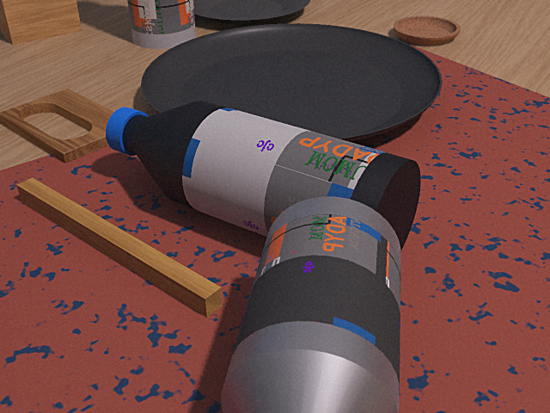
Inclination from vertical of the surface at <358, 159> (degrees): 82
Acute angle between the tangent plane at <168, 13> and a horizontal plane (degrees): 90
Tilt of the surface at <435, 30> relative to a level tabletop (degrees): 2
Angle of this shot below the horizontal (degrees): 34
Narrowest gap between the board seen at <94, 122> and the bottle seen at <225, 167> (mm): 43
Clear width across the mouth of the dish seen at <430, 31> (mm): 59
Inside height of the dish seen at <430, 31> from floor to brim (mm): 8
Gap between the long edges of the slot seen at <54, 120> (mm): 32
